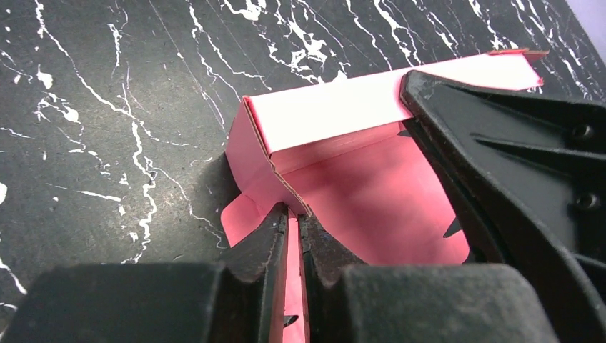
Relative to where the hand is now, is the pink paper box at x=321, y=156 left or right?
Right
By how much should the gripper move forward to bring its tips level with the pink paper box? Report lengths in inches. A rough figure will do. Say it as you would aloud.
Two inches
